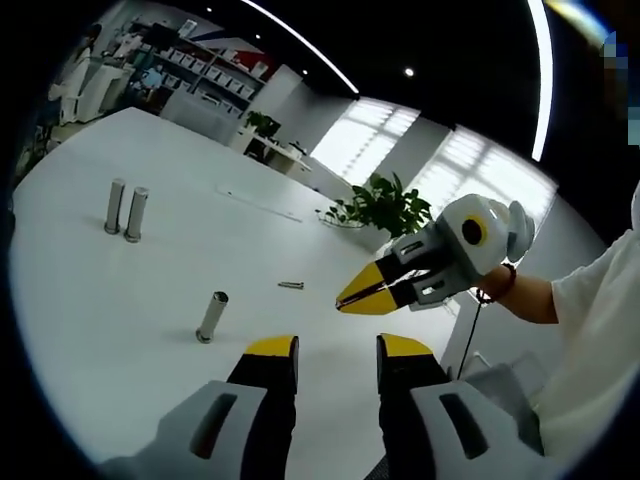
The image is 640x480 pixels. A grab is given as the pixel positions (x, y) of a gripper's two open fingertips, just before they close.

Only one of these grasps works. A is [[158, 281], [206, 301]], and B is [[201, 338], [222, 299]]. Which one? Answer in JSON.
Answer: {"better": "B", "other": "finger_hits_object"}

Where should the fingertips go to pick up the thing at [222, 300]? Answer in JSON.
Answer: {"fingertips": [[193, 318], [228, 318]]}

